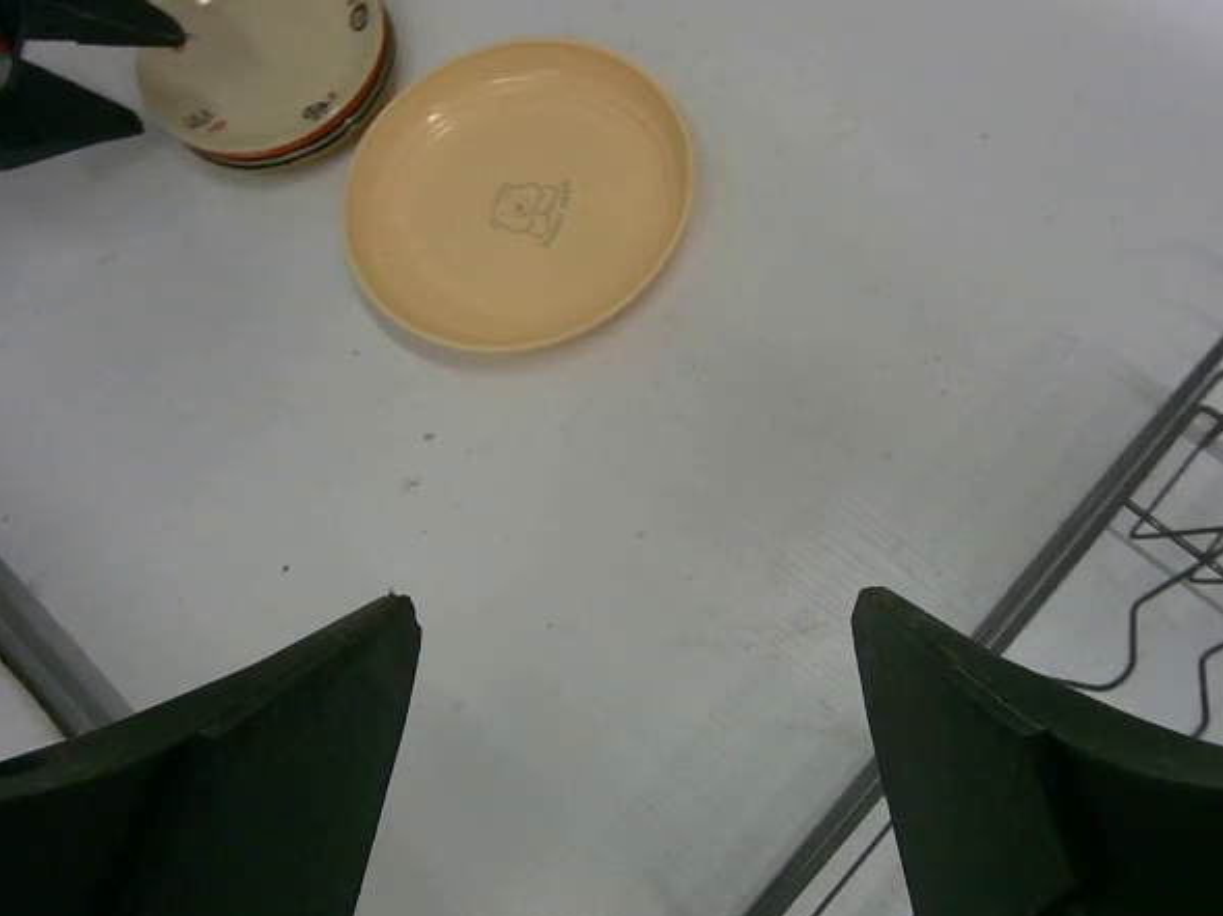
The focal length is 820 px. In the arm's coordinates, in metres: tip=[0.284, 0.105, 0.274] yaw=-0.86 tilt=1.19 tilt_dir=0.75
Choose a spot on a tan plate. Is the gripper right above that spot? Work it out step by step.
Tan plate: at (519, 191)
Where the gripper would land: (705, 709)
Offset right in the image ≈ -0.100 m
Offset up in the image ≈ 0.289 m
Image right, in the arm's axes = (cos(yaw), sin(yaw)) = (cos(-0.86), sin(-0.86)) = (0.652, -0.758)
Image up, in the arm's axes = (-sin(yaw), cos(yaw)) = (0.758, 0.652)
Move = offset right · image right + offset up · image up = -0.100 · (0.652, -0.758) + 0.289 · (0.758, 0.652) = (0.154, 0.264) m
New position = tip + move = (0.284, 0.105) + (0.154, 0.264) = (0.438, 0.369) m
Distance to move = √(0.154² + 0.264²) = 0.306 m
Lined up (within 0.02 m)? 0.306 ≥ 0.02, so no
